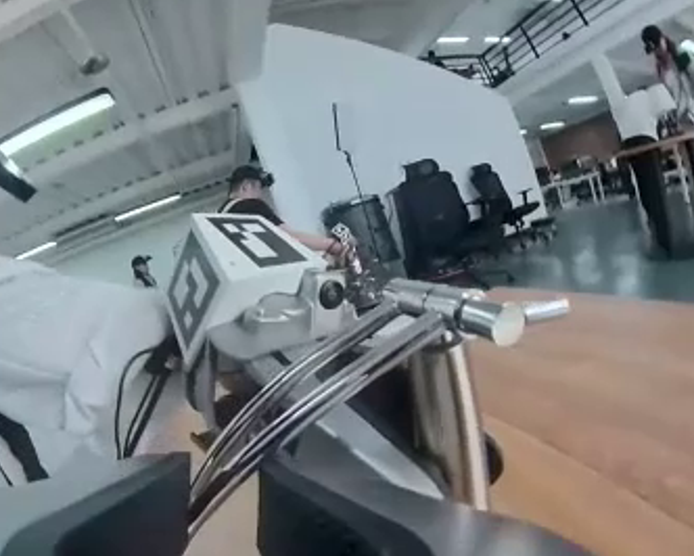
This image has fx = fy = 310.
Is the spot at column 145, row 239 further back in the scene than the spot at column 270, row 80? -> yep
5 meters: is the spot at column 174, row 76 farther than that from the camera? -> nope
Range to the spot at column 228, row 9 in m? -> about 1.75 meters
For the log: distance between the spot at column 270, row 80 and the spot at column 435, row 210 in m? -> about 1.95 meters
